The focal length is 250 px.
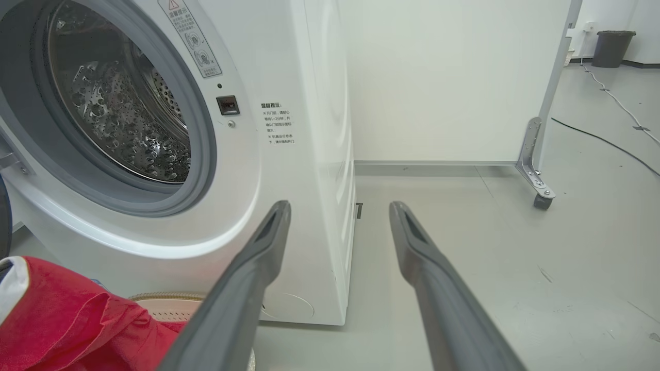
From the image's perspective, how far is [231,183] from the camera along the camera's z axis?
0.343 m

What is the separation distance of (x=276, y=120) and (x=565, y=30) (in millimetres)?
820

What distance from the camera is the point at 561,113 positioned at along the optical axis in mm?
1358

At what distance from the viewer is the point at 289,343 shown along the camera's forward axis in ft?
1.685

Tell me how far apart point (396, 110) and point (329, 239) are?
0.591 meters

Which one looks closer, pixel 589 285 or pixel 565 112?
pixel 589 285

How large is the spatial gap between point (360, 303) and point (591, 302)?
494 mm

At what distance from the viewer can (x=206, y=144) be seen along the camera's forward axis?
0.310m

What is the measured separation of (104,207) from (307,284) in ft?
1.192

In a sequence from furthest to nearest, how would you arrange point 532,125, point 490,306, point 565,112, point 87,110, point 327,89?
point 565,112, point 532,125, point 490,306, point 87,110, point 327,89

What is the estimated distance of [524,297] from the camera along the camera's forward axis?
0.538 m

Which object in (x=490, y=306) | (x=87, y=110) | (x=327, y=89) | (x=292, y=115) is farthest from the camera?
(x=490, y=306)

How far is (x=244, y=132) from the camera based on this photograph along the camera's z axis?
0.975 ft

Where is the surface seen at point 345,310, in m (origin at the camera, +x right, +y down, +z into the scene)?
(0.034, 0.219, 0.509)

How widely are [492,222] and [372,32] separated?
2.098 ft

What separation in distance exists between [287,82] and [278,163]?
8.9 centimetres

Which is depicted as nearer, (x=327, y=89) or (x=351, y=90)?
(x=327, y=89)

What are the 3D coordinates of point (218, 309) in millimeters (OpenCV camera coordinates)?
(-27, 26, 61)

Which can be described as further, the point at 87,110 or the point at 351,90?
the point at 351,90

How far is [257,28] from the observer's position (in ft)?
0.720

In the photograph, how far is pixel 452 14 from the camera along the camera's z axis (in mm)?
627

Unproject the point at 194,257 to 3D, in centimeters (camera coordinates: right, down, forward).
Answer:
(-22.3, 9.1, 41.6)

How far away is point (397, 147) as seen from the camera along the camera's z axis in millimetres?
873
